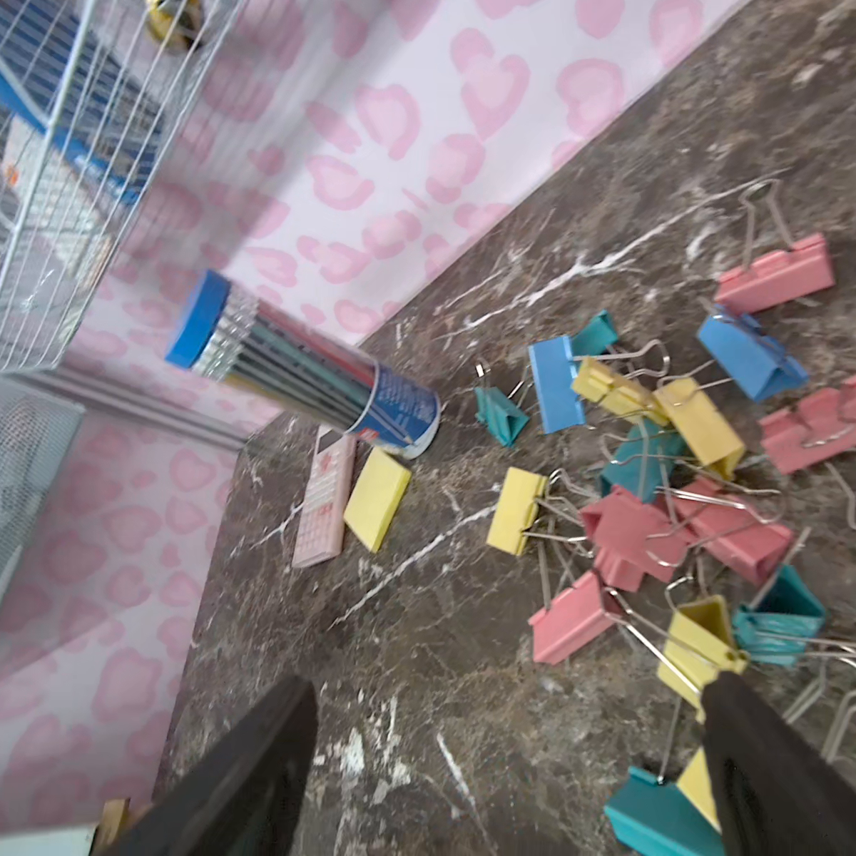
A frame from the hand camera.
left or right: which way does the yellow clip at x=522, y=488 go to reach the blue binder clip at x=750, y=354? Answer: right
The yellow clip at x=522, y=488 doesn't move. Which direction in the frame, up or down, does the blue binder clip at x=750, y=354 have to travel to reach it? Answer: down
Without touching the camera, which way should the pink clip at x=836, y=420 be moved sideways so that it's centred horizontally in the frame? Answer: left
The yellow clip at x=522, y=488 is the goal; which way does the pink clip at x=836, y=420 move relative to the camera: farther or closer? Answer: farther
